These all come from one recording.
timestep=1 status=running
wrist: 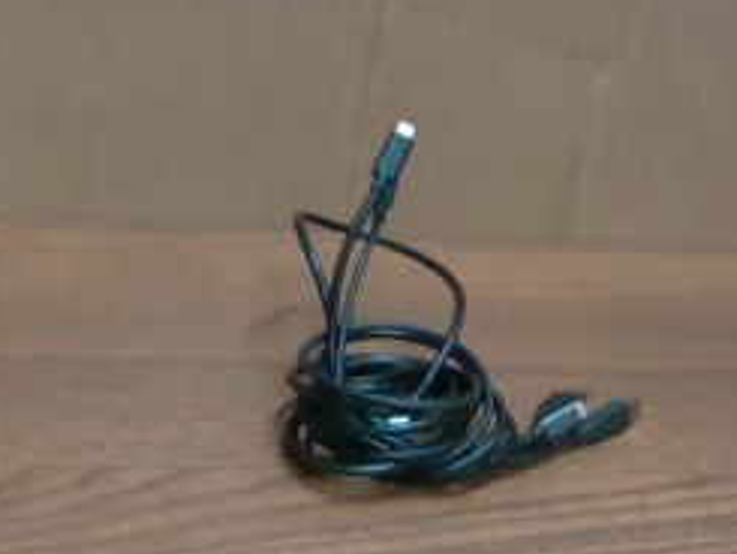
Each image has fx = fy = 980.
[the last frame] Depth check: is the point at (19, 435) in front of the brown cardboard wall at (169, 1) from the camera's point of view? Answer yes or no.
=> Yes.
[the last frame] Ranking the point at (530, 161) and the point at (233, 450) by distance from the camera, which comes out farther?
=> point at (530, 161)
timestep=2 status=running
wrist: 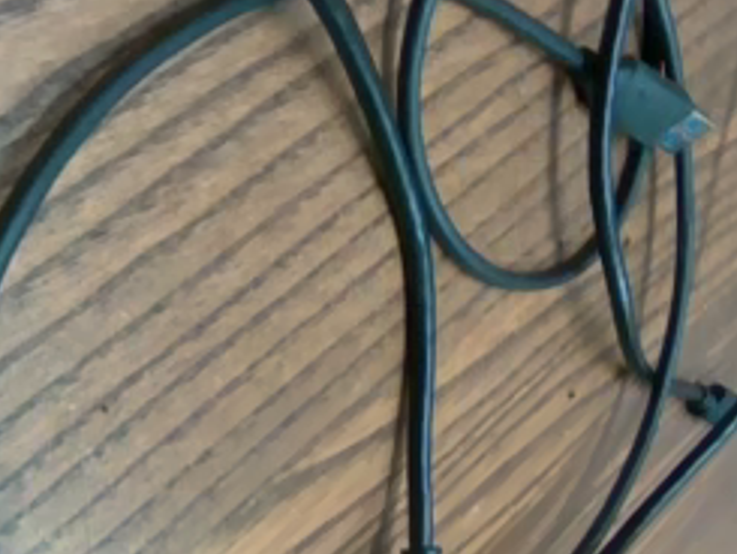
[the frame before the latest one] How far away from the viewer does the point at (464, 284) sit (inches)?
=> 24
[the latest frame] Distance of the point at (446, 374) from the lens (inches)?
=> 8
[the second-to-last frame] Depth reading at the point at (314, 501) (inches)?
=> 15
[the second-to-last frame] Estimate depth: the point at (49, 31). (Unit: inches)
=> 22
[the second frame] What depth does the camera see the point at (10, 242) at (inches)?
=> 5
